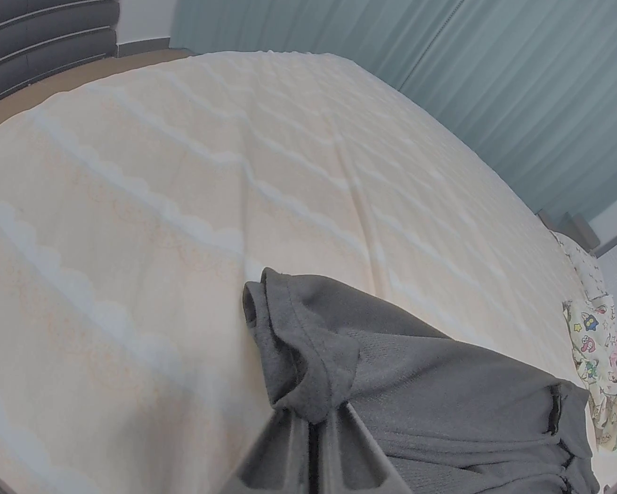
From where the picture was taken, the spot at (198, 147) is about 20.4 cm away.
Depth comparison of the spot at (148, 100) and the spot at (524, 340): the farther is the spot at (524, 340).
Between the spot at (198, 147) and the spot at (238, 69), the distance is 24.4 cm.
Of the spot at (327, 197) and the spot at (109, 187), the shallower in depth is the spot at (109, 187).
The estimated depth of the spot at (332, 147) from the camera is 30.6 cm.
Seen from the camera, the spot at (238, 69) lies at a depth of 34.5 cm.
